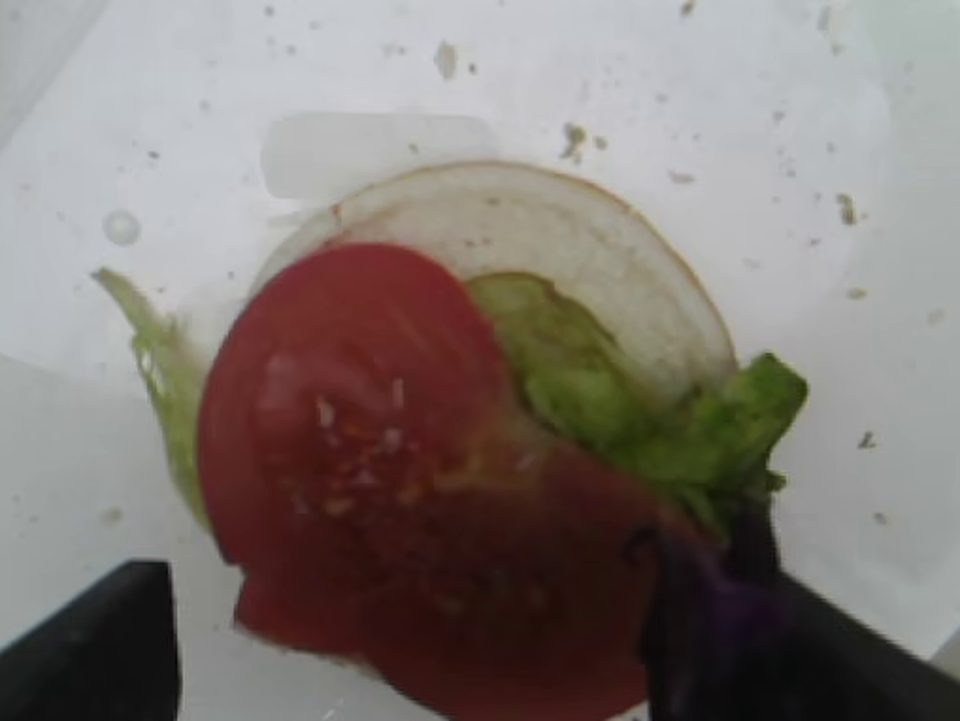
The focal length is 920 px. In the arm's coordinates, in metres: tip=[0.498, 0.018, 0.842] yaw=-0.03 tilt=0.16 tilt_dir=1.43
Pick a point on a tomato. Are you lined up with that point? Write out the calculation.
Tomato: pixel (415, 533)
Spot straight below the gripper: (439, 567)
Gap right in the picture ≈ -0.003 m
Gap up in the picture ≈ 0.006 m
Picture right, in the arm's axes = (cos(yaw), sin(yaw)) = (cos(-0.03), sin(-0.03)) = (1.000, -0.030)
Picture up, in the arm's axes = (-sin(yaw), cos(yaw)) = (0.030, 1.000)
Move = gap right × picture right + gap up × picture up = -0.003 × (1.000, -0.030) + 0.006 × (0.030, 1.000) = (-0.003, 0.006) m
Goal = tip + move = (0.498, 0.018) + (-0.003, 0.006) = (0.495, 0.024) m
Distance to move = √((-0.003)² + 0.006²) = 0.007 m
Lined up (within 0.02 m)? 0.007 < 0.02, so yes
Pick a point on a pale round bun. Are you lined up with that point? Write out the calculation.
Pale round bun: pixel (481, 217)
Spot straight below the gripper: (439, 567)
Gap right in the picture ≈ 0.007 m
Gap up in the picture ≈ 0.052 m
Picture right, in the arm's axes = (cos(yaw), sin(yaw)) = (cos(-0.03), sin(-0.03)) = (1.000, -0.030)
Picture up, in the arm's axes = (-sin(yaw), cos(yaw)) = (0.030, 1.000)
Move = gap right × picture right + gap up × picture up = 0.007 × (1.000, -0.030) + 0.052 × (0.030, 1.000) = (0.009, 0.052) m
Goal = tip + move = (0.498, 0.018) + (0.009, 0.052) = (0.507, 0.070) m
Distance to move = √(0.009² + 0.052²) = 0.053 m
Lined up (within 0.02 m)? 0.053 ≥ 0.02, so no
